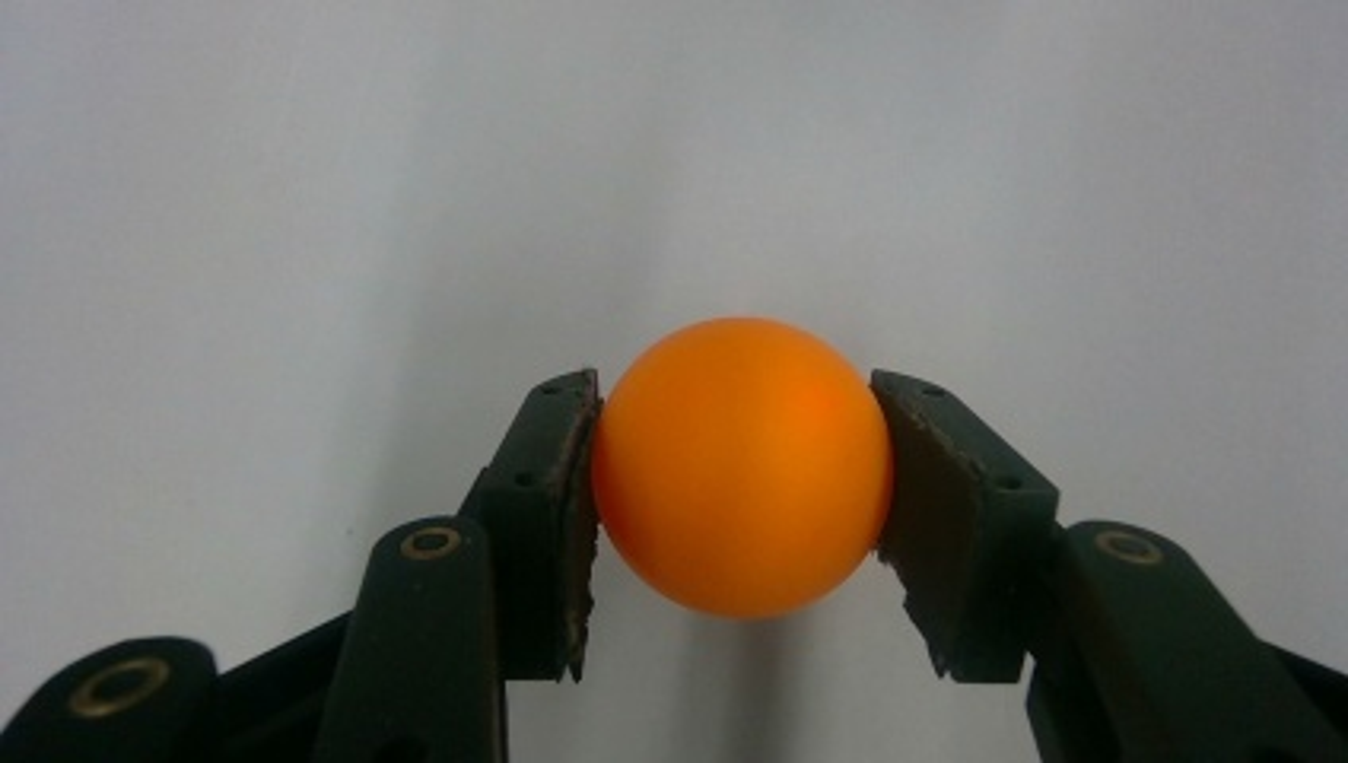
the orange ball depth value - 72 mm
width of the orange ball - 35 mm
